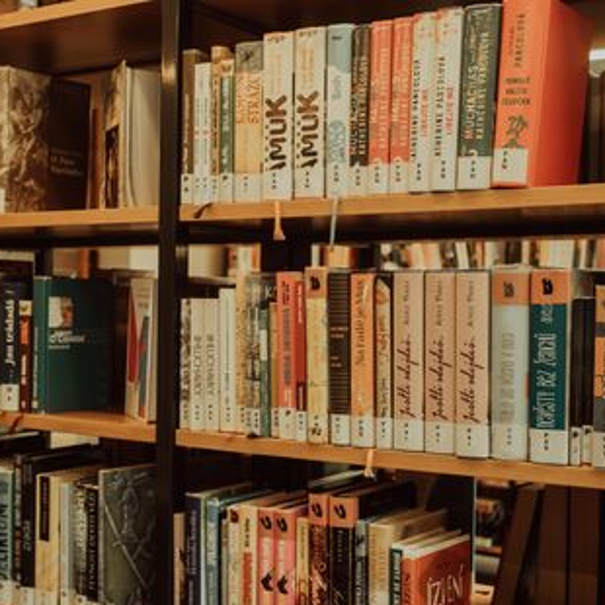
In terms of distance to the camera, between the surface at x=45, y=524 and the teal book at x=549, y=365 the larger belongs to the surface at x=45, y=524.
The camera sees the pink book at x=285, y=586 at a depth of 1.8m.
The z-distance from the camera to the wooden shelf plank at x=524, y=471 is 1.6m.
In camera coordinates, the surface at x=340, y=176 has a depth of 1.7m.
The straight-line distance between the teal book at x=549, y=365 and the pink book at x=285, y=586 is 0.4m.
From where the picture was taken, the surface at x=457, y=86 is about 1.6m away.
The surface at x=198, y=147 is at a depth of 1.8m.
